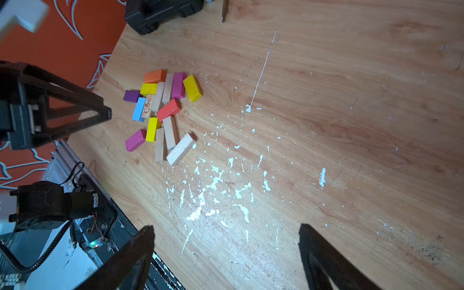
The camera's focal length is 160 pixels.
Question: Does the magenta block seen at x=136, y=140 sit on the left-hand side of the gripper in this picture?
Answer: Yes

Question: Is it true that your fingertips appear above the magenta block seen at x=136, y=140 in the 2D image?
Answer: No.

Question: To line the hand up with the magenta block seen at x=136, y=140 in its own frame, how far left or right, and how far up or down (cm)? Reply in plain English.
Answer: Aligning the claw with the magenta block seen at x=136, y=140 in the gripper's frame takes 24.0 centimetres left and 9.9 centimetres down.

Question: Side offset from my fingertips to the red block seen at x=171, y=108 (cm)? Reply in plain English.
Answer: Compared with the fingertips, the red block seen at x=171, y=108 sits off to the side by 13.9 centimetres left.

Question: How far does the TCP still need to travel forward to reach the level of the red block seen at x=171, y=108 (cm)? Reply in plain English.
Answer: The forward offset of the red block seen at x=171, y=108 from the gripper's fingertips along the gripper's pointing direction is 32.7 centimetres.

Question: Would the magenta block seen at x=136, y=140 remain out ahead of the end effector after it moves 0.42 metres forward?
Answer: No

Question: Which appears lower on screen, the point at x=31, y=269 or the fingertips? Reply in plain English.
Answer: In the frame, the point at x=31, y=269 appears lower than the fingertips.

